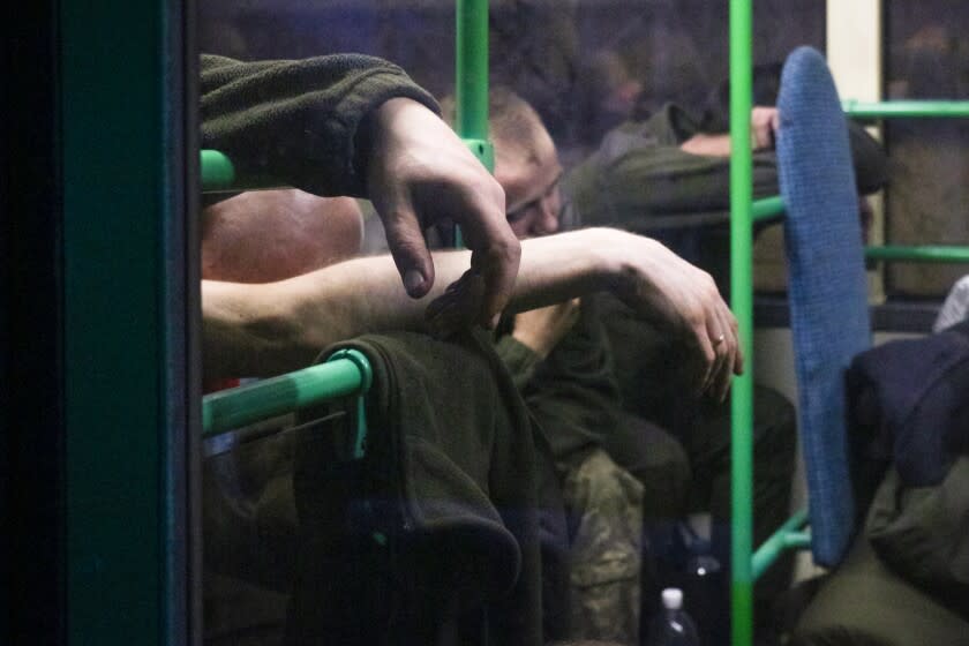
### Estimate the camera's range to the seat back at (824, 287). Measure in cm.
254.9

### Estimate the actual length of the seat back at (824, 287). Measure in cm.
62.0

